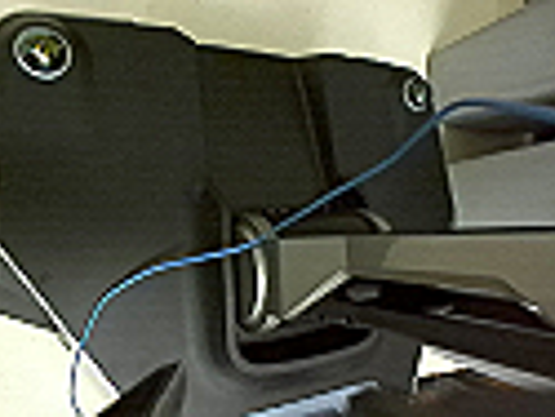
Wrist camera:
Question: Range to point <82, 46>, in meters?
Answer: 0.425 m

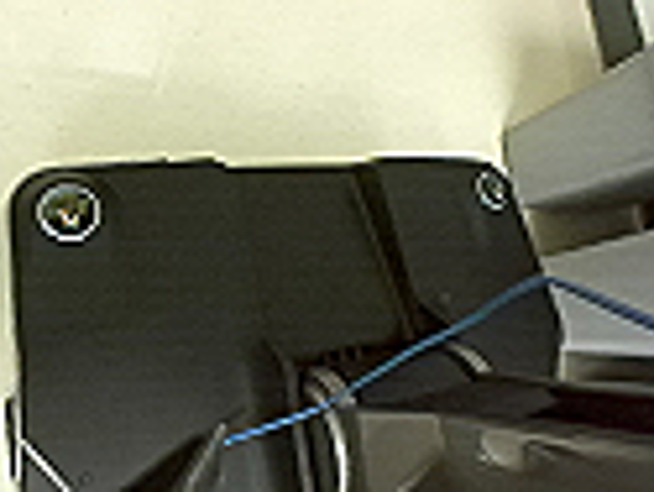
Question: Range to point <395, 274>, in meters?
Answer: 0.590 m

